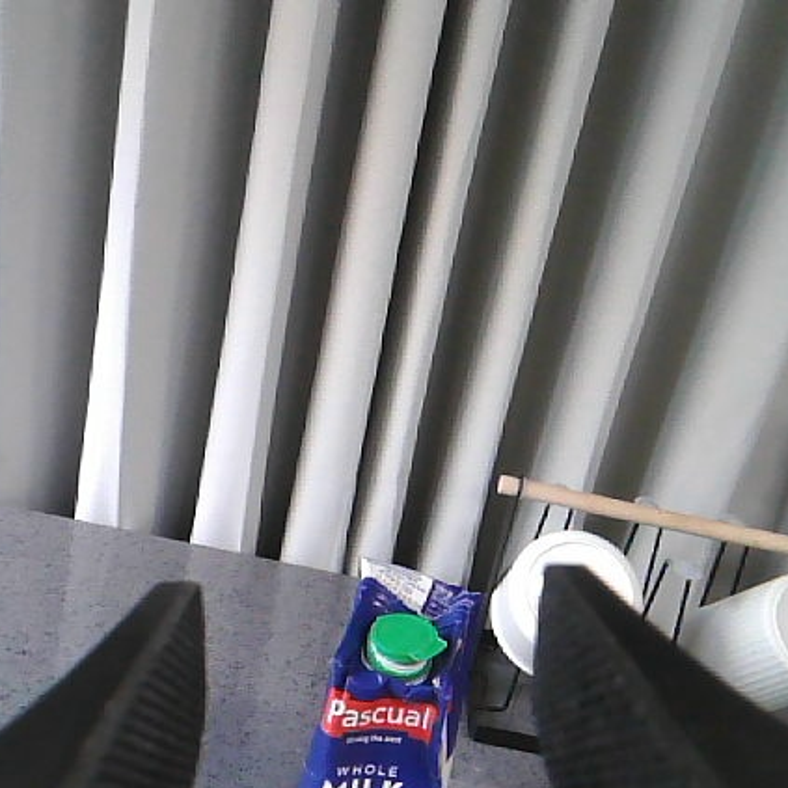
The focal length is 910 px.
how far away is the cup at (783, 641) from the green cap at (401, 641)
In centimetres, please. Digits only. 31.7
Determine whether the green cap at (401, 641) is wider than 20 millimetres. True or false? True.
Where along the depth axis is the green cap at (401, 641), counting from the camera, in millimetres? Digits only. 409
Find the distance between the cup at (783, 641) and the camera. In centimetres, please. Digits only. 59.7
